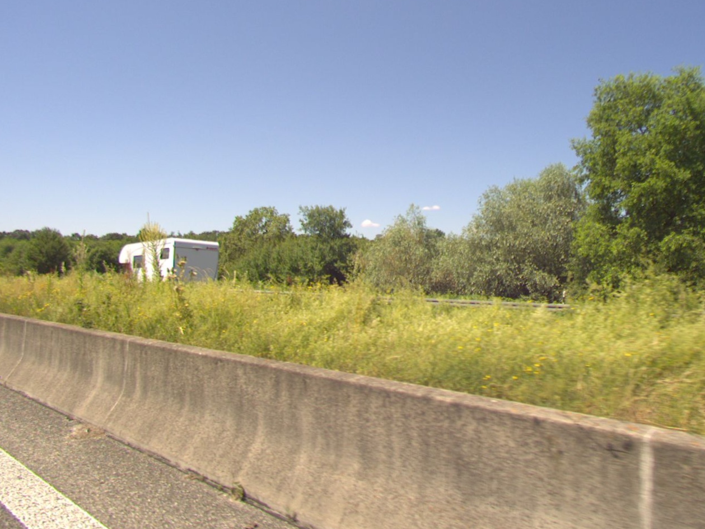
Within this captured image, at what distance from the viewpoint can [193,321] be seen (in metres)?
8.03

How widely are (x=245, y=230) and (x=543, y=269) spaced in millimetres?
53475

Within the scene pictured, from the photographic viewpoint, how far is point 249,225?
267 feet

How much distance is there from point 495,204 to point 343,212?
928 inches

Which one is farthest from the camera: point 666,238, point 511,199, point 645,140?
point 511,199

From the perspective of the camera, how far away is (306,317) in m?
6.25

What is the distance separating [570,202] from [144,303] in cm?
3132

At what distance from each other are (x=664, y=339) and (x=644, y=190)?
24118mm

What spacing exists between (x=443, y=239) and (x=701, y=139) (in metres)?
16.4

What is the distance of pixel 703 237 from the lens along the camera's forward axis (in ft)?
77.7

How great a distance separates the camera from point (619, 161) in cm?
2546

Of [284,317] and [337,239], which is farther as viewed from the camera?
[337,239]

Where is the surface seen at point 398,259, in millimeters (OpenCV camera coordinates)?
(3167, -321, 37895)

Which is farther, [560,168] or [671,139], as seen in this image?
[560,168]

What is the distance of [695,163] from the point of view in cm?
2445

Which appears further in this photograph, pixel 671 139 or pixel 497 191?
pixel 497 191

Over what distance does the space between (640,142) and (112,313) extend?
25.4 metres

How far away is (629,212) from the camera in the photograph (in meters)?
28.9

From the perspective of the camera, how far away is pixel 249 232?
8090cm

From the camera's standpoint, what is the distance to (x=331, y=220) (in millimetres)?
54775

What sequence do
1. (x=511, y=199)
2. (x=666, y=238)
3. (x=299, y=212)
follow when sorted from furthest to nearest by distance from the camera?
1. (x=299, y=212)
2. (x=511, y=199)
3. (x=666, y=238)

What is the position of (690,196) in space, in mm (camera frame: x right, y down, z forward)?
(15394, -2984, 24190)

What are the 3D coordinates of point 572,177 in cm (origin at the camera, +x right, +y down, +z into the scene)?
(1237, -477, 3043)
